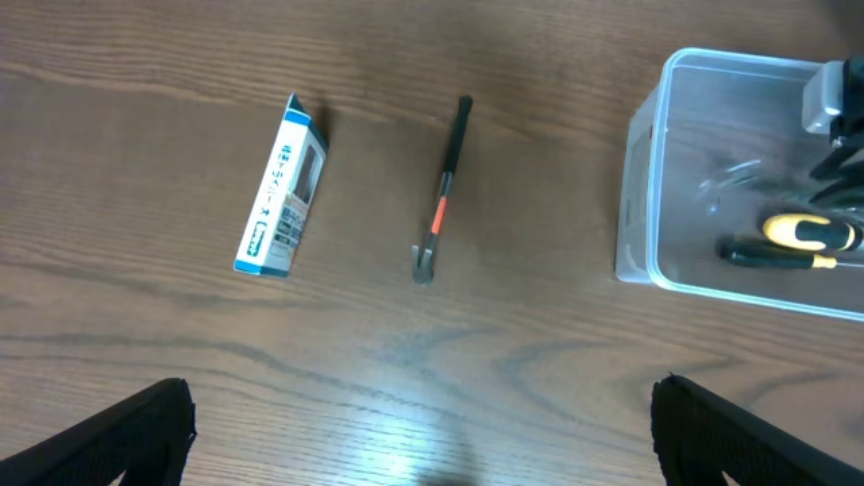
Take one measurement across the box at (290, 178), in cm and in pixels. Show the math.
Real size ≈ 13.1 cm
Edges: (258, 275), (311, 119)
Apparent size = √((311 - 258)² + (275 - 119)²) = 165 px
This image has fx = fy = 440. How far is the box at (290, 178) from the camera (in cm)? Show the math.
Depth = focal length × real size / apparent size = 440 × 13.1 / 165 = 34.9 cm
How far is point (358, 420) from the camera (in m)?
0.39
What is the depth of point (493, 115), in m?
0.43
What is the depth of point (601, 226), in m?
0.41
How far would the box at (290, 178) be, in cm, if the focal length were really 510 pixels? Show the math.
Depth = focal length × real size / apparent size = 510 × 13.1 / 165 = 40.5 cm
